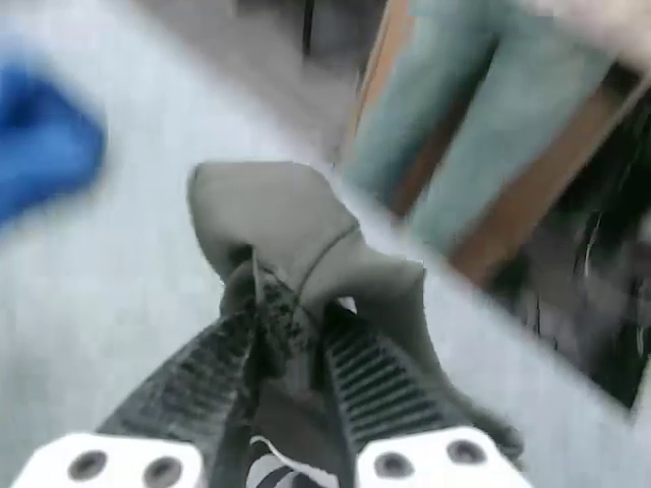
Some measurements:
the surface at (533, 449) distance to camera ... 33 centimeters
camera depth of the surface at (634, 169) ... 136 centimeters
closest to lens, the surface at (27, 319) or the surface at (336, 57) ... the surface at (27, 319)
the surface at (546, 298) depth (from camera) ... 135 centimeters
